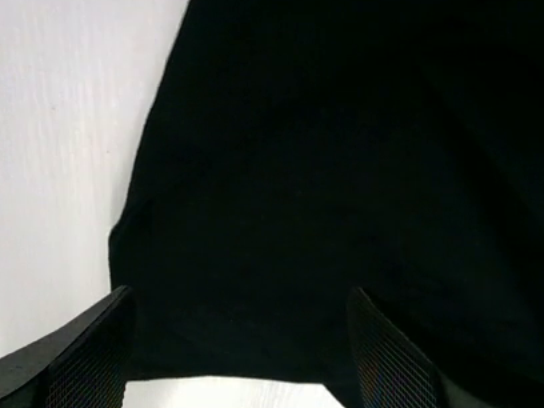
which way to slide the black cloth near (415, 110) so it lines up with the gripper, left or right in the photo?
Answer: Left.
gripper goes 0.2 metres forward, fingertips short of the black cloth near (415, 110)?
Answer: Nope.
